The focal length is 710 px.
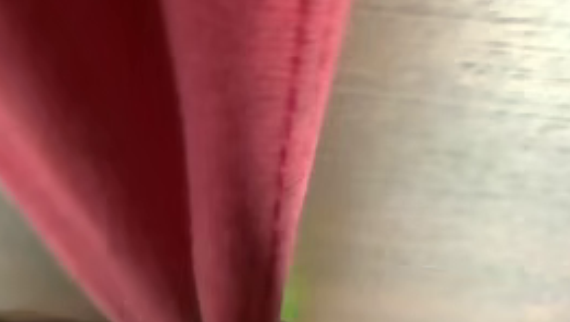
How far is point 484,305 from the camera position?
10.86 inches

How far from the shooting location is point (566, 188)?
20.2cm

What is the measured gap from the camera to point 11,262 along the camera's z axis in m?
0.29

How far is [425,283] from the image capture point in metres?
0.27

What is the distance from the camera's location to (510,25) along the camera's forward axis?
152mm

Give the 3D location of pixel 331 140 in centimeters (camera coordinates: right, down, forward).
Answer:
(1.2, -0.6, 19.4)

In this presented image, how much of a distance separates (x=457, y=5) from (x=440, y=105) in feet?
0.11

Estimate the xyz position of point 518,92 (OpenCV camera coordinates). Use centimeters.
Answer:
(5.5, -1.6, 17.0)

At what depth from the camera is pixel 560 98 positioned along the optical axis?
0.561ft

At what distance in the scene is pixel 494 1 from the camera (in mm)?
147

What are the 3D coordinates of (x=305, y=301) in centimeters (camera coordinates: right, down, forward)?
(0.8, 5.6, 29.0)

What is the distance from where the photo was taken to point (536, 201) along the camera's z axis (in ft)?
0.69

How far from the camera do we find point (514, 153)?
191mm
